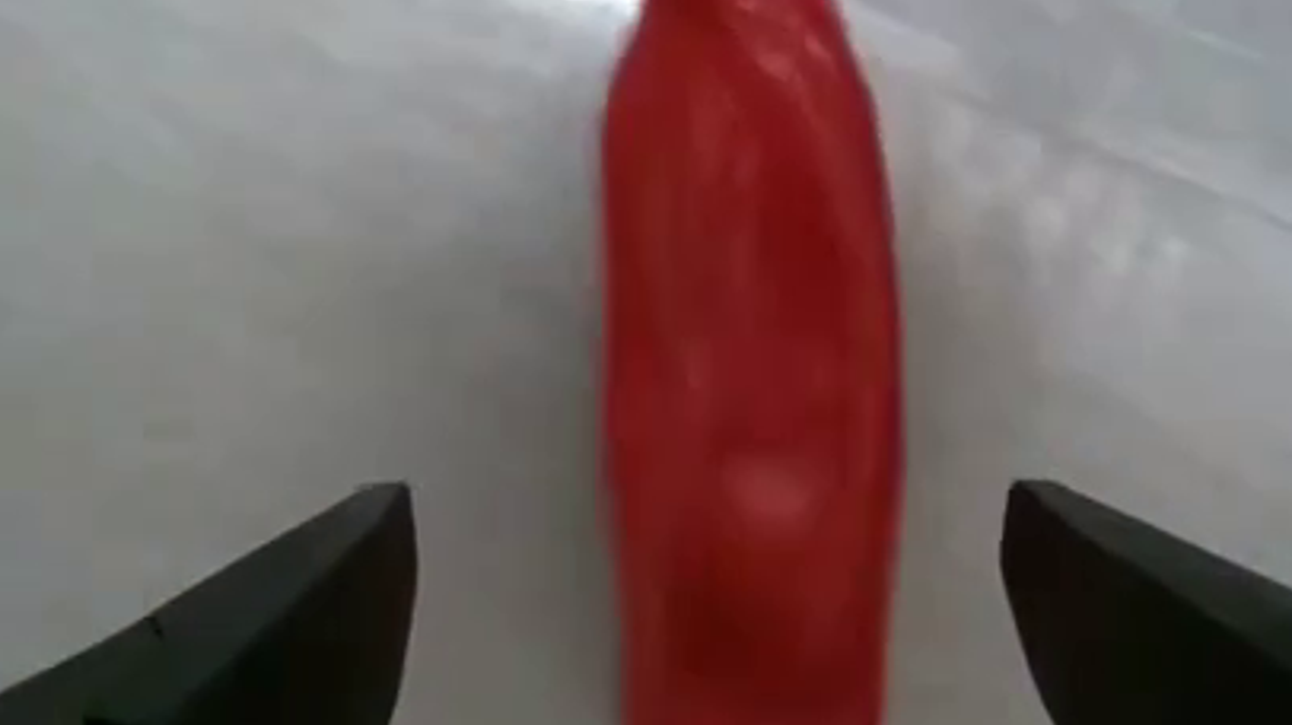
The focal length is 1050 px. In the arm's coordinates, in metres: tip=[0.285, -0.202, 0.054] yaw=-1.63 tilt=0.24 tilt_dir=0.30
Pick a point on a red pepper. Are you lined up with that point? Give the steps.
Red pepper: pixel (752, 449)
Where the gripper would land: (716, 497)
Offset right in the image ~ 0.004 m
Offset up in the image ~ 0.005 m
Image right, in the arm's axes = (cos(yaw), sin(yaw)) = (cos(-1.63), sin(-1.63)) = (-0.059, -0.998)
Image up, in the arm's axes = (-sin(yaw), cos(yaw)) = (0.998, -0.059)
Move = offset right * image right + offset up * image up = 0.004 * (-0.059, -0.998) + 0.005 * (0.998, -0.059) = (0.005, -0.004) m
New position = tip + move = (0.285, -0.202) + (0.005, -0.004) = (0.290, -0.206) m
Length of the move = sqrt(0.005**2 + (-0.004)**2) = 0.006 m
Lined up (within 0.02 m)? 0.006 < 0.02, so yes
